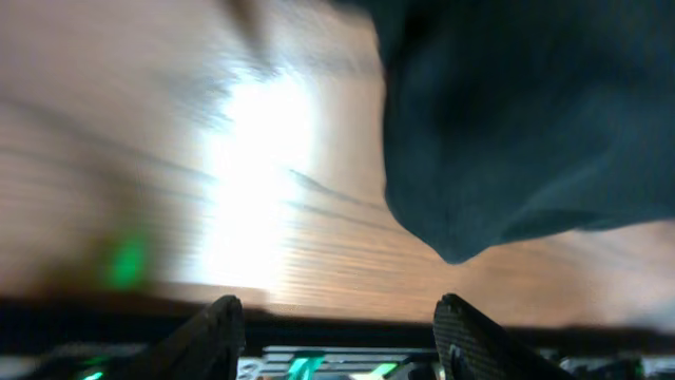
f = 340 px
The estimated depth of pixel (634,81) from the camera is 137 millimeters.
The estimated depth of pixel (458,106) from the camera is 139 millimeters.
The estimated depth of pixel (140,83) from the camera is 116 millimeters.
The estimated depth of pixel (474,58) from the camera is 125 millimeters.
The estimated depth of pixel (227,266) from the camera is 197 millimeters.
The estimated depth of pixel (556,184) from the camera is 169 millimeters.
